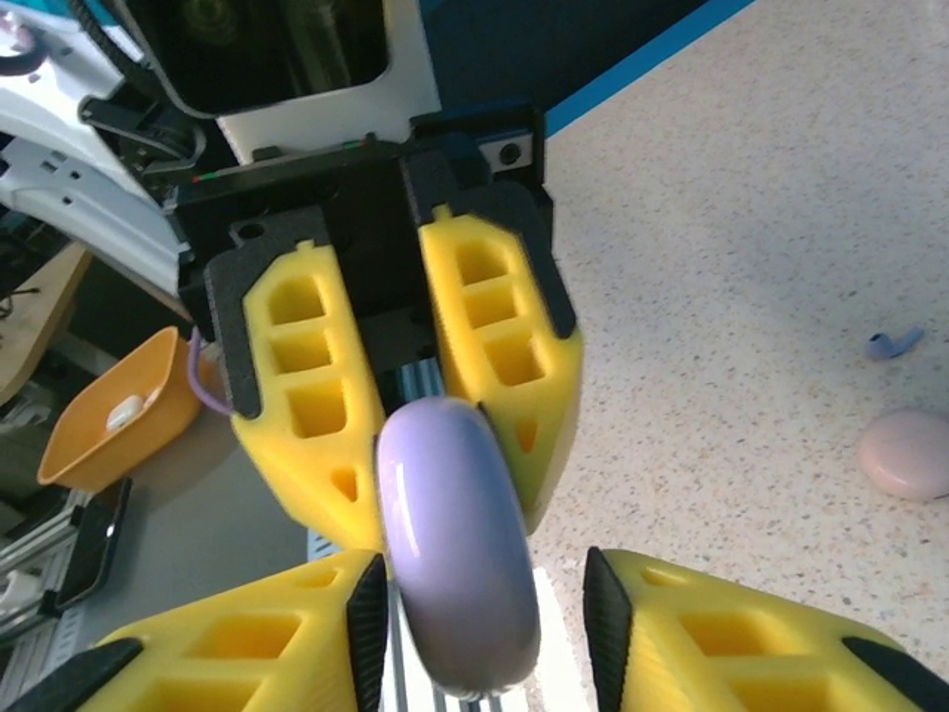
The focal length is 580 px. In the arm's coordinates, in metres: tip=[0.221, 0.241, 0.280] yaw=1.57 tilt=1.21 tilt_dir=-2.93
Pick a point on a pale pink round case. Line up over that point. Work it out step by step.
Pale pink round case: pixel (905, 453)
Spot straight below the gripper: (485, 577)
Gap right in the picture ~ 0.106 m
Gap up in the picture ~ 0.120 m
Picture right, in the arm's axes = (cos(yaw), sin(yaw)) = (cos(1.57), sin(1.57)) = (0.001, 1.000)
Picture up, in the arm's axes = (-sin(yaw), cos(yaw)) = (-1.000, 0.001)
Move = gap right * picture right + gap up * picture up = 0.106 * (0.001, 1.000) + 0.120 * (-1.000, 0.001) = (-0.120, 0.106) m
New position = tip + move = (0.221, 0.241) + (-0.120, 0.106) = (0.101, 0.347) m
Length of the move = sqrt((-0.120)**2 + 0.106**2) = 0.160 m
Lined up already (within 0.02 m)? 0.160 >= 0.02, so no
